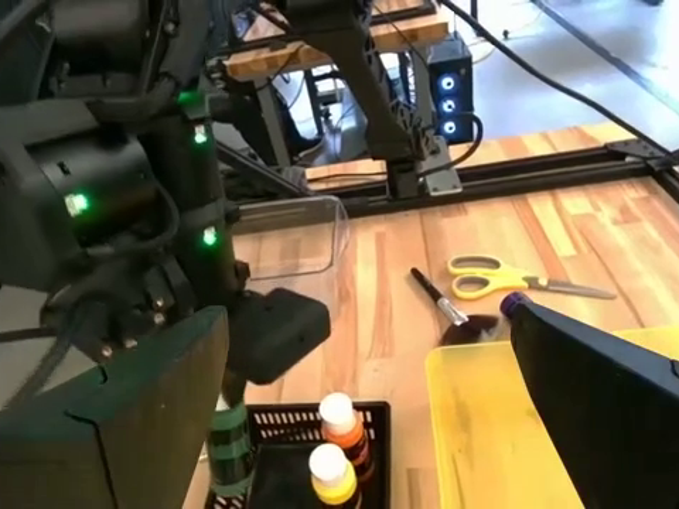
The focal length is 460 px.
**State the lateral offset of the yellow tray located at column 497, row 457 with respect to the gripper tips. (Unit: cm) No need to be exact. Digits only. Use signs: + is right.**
13

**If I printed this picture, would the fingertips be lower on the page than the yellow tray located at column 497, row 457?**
no

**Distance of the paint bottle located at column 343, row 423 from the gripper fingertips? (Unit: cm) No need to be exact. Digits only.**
29

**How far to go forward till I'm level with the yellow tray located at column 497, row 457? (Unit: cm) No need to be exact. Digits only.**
23

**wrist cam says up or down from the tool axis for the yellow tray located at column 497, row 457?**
down

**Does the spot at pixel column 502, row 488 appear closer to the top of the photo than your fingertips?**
no

